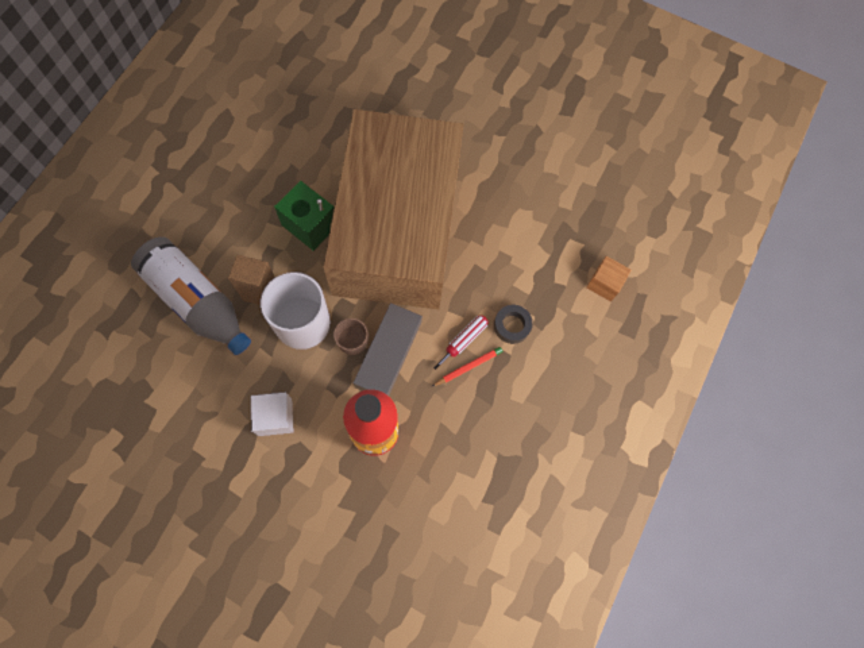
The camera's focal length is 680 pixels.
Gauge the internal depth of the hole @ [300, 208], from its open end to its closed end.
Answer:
2.1 cm
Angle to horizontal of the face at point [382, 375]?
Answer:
0 degrees
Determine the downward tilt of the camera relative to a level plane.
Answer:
72 degrees
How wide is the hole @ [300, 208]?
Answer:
2.8 cm
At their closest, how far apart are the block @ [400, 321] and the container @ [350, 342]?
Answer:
0.8 cm
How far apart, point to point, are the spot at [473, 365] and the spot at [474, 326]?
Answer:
5.6 cm
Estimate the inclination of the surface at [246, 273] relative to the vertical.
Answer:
89 degrees
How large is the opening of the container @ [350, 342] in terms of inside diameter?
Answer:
4.3 cm
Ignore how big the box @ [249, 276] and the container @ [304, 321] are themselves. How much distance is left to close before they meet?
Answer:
0.9 cm
